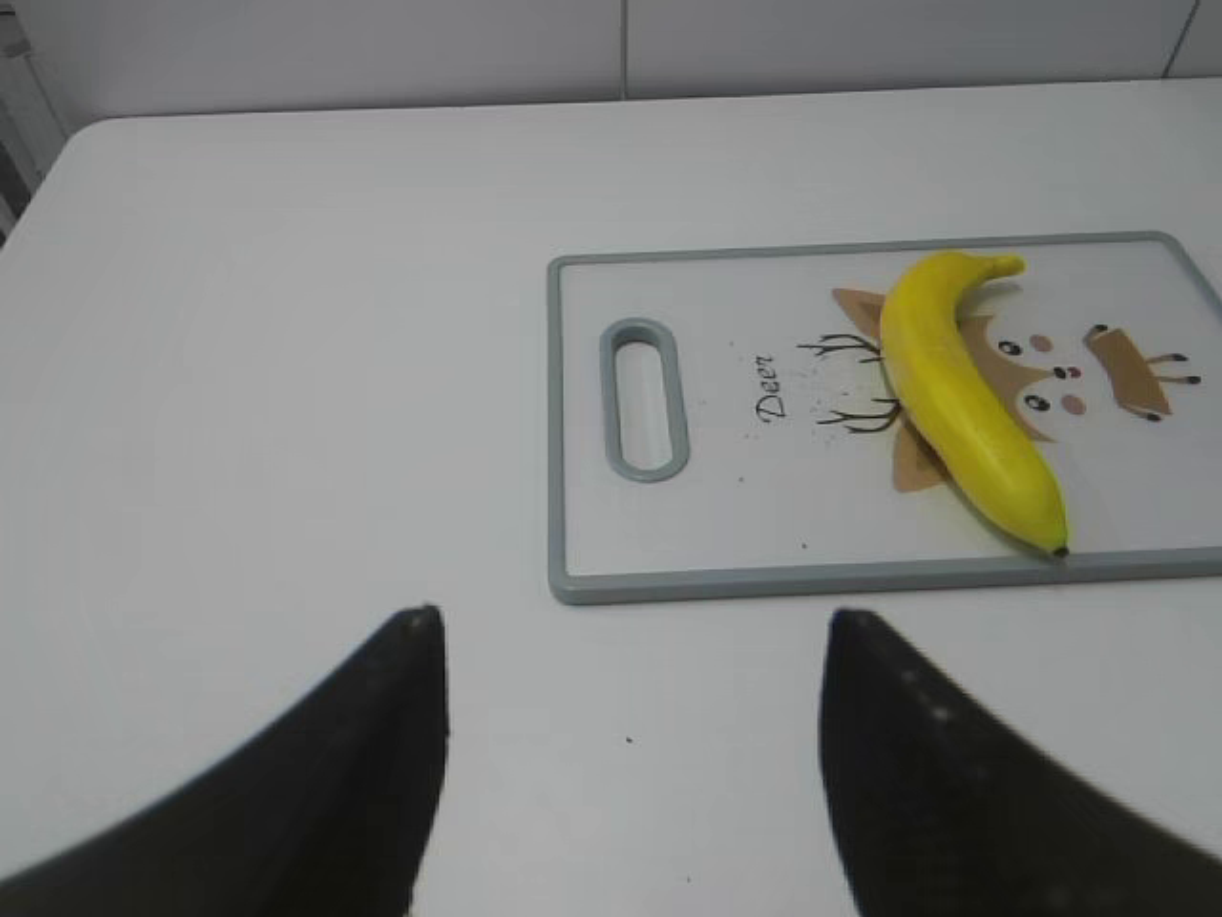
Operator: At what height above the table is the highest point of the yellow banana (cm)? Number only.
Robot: 4.1
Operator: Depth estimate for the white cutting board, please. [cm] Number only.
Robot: 49.4
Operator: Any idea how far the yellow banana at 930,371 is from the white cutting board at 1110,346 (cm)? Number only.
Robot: 12.7
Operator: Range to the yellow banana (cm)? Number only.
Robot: 43.6
